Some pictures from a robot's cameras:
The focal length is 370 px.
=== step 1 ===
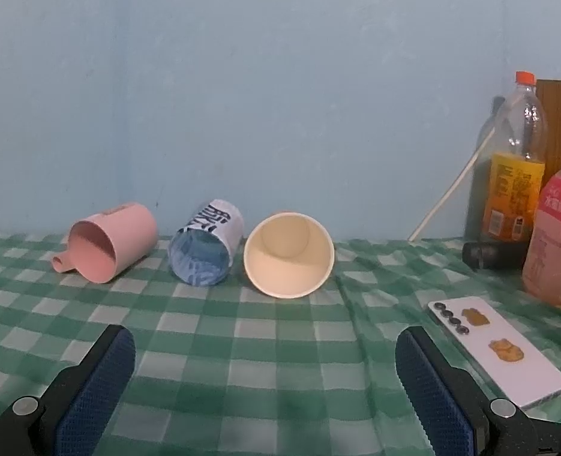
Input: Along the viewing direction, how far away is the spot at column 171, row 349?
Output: 11.1 in
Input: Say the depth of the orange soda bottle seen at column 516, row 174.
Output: 17.1 in
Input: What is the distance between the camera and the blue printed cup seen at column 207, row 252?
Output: 15.1 in
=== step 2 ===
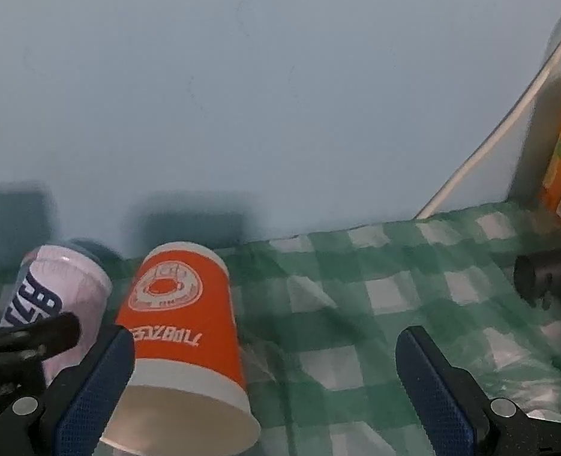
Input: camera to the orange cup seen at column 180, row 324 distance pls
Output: 6.2 in
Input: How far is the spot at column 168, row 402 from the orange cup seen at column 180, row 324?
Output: 1.5 in
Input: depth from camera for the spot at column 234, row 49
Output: 7.9 in
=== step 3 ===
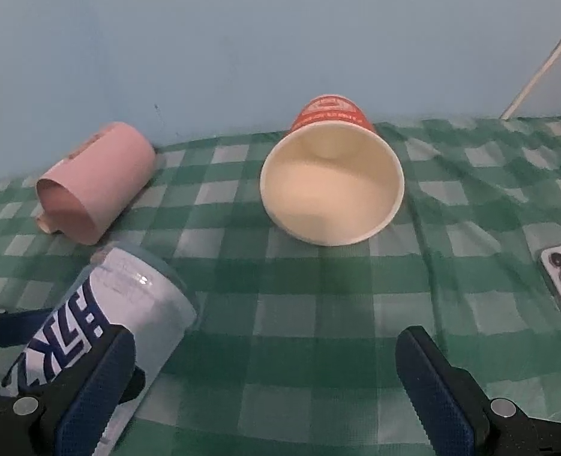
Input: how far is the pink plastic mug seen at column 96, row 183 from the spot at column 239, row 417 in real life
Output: 7.9 in
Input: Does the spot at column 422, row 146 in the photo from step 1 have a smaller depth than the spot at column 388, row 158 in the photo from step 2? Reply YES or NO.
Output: NO
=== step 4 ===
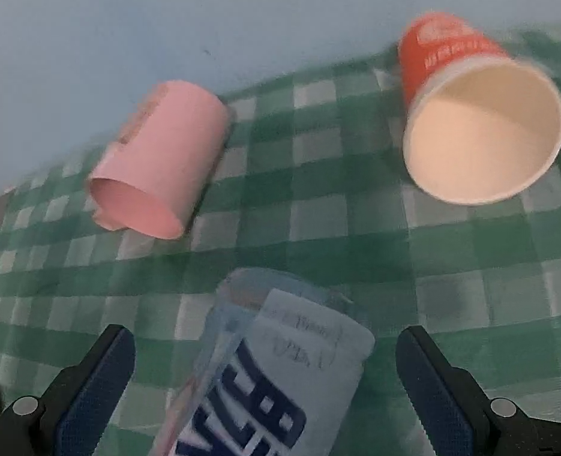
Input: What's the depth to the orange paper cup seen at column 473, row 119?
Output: 8.0 in
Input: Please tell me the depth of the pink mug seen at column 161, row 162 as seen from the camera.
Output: 8.4 in
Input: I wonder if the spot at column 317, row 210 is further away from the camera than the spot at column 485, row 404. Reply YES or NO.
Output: YES
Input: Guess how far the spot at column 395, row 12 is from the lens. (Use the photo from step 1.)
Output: 17.2 in
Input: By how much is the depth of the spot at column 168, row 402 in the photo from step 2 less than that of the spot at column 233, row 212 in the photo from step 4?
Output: 4.6 in
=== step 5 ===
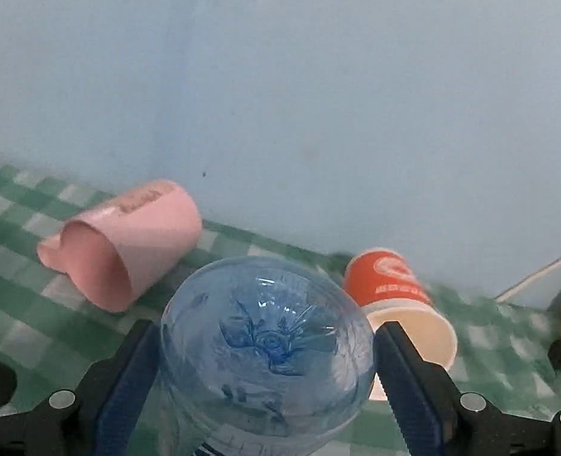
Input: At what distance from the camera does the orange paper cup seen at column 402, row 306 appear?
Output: 8.4 in
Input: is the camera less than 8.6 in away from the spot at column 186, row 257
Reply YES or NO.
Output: NO
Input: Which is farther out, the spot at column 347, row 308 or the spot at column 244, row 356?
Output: The spot at column 347, row 308
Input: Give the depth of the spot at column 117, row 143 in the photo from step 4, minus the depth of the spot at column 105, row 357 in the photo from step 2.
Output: 5.0 in
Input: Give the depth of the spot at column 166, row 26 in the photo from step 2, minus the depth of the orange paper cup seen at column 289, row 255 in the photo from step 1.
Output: -9.6 in
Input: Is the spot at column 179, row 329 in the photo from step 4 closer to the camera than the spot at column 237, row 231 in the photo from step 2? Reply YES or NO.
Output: YES
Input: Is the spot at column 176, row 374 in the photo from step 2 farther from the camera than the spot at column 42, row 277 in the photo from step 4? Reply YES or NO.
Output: NO
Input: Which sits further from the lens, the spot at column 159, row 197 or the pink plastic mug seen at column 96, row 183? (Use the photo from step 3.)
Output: The spot at column 159, row 197
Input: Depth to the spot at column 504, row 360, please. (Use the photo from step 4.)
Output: 5.6 in
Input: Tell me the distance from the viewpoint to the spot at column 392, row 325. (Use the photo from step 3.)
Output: 7.8 in
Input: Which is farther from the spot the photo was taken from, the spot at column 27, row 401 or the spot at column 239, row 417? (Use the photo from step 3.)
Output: The spot at column 239, row 417
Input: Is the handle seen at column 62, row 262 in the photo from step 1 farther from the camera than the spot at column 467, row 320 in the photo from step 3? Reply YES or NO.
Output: YES
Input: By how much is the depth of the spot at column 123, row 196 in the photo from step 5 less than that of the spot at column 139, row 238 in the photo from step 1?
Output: 5.8 in
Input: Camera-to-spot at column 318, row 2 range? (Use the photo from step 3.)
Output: 11.2 in
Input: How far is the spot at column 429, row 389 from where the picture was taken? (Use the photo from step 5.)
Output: 3.0 in
